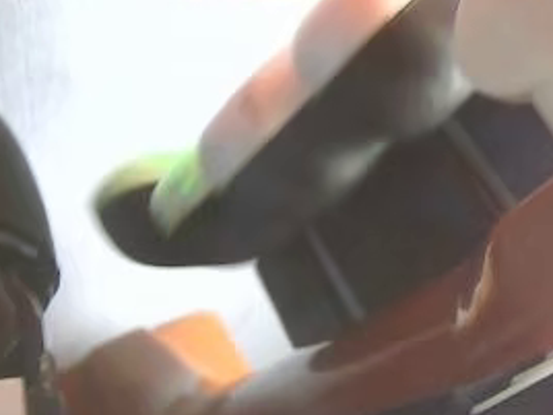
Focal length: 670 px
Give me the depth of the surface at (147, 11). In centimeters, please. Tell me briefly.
Seen from the camera, the surface at (147, 11) lies at a depth of 16.4 centimeters.
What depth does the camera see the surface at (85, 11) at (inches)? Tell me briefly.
The estimated depth of the surface at (85, 11) from the camera is 6.1 inches.
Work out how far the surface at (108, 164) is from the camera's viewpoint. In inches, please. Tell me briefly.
In camera coordinates, the surface at (108, 164) has a depth of 7.6 inches.
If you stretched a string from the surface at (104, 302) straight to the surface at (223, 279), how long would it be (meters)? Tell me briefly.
The real-world distance between the surface at (104, 302) and the surface at (223, 279) is approximately 0.056 meters.
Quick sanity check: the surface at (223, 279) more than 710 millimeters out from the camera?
no
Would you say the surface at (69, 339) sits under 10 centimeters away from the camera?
no
